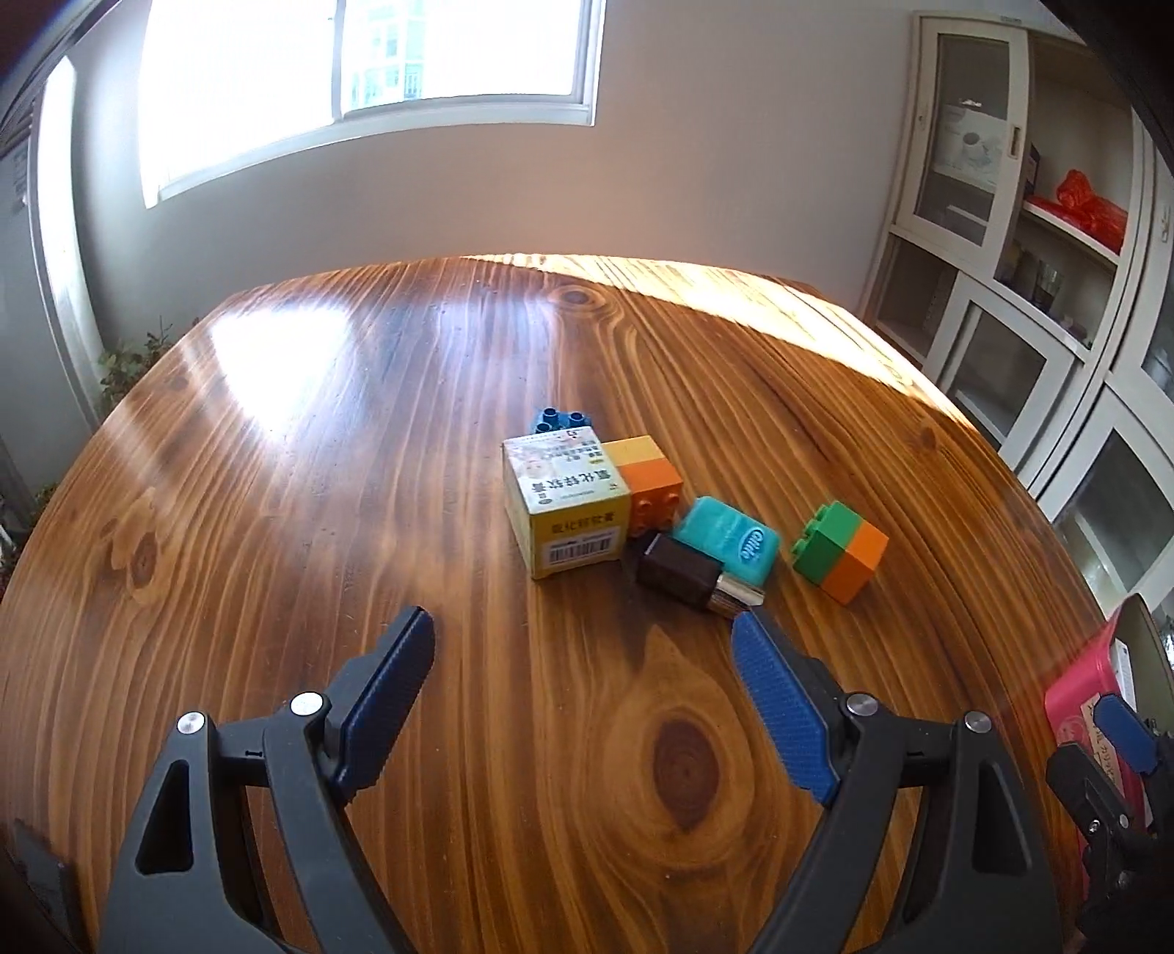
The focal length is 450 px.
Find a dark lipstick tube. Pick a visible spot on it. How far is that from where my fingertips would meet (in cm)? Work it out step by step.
Where the fingertips would meet: pixel (578, 608), depth: about 13.1 cm
Dark lipstick tube: pixel (686, 577), depth: about 19.1 cm
Forward = object depth - fingertip depth = 19.1 - 13.1 = 6.0 cm
Right of the fingertips: about 4.7 cm
Down from the fingertips: about 0.3 cm
Total distance = sqrt(forward^2 + right^2 + down^2) = sqrt(6.0^2 + 4.7^2 + 0.3^2) = 7.6 cm
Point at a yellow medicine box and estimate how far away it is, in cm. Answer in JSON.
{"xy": [569, 503], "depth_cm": 18.1}
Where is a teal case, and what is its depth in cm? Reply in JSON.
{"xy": [728, 541], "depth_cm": 20.8}
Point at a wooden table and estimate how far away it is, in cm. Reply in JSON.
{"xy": [293, 478], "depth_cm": 24.0}
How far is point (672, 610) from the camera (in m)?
0.20
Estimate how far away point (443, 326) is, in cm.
39.5
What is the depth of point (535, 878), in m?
0.11
